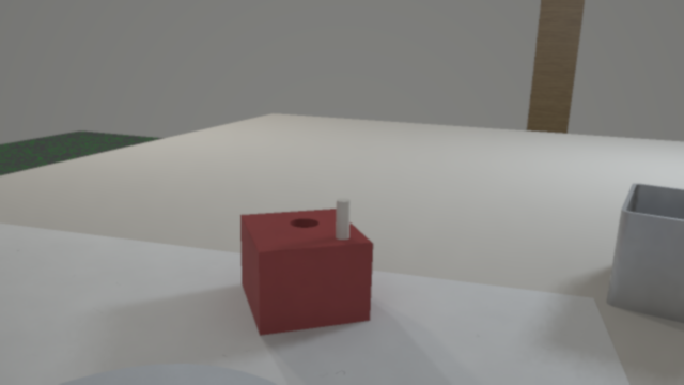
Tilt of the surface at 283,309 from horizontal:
90°
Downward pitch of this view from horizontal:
15°
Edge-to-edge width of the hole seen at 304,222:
16 millimetres
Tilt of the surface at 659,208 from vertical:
0°
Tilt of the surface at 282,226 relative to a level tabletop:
0°
